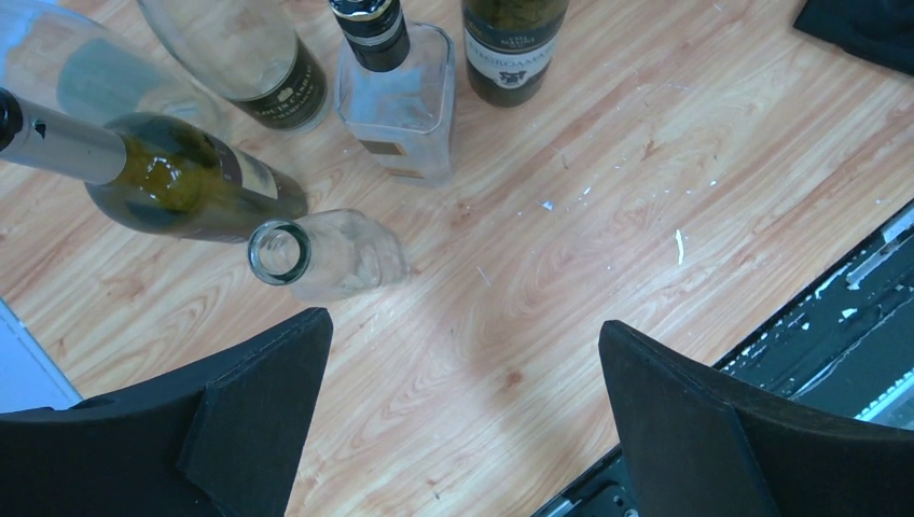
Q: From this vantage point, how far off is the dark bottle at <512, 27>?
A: Approximately 11.8in.
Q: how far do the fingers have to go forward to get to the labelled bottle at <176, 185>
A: Approximately 4.8in.
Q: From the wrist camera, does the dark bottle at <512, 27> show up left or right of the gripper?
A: Right.
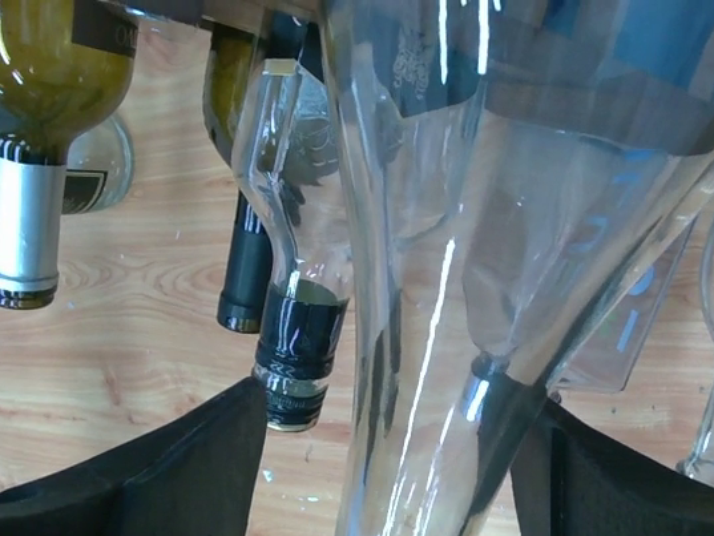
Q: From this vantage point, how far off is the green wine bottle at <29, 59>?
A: Approximately 8.6in.
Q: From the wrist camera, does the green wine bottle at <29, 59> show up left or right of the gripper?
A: Left.
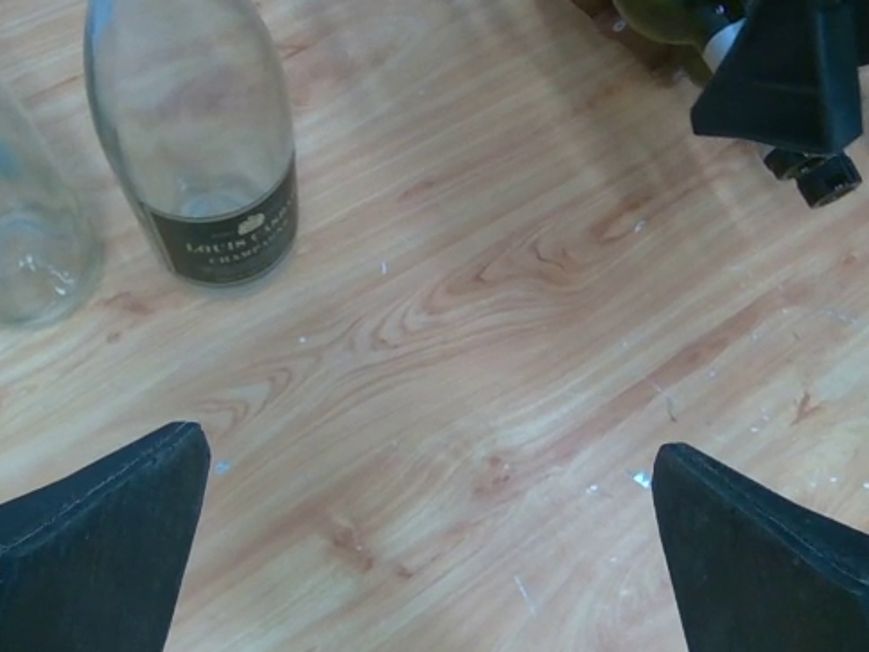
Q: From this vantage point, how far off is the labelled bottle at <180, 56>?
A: Approximately 10.6in.
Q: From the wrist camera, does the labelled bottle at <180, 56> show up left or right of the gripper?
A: Left.
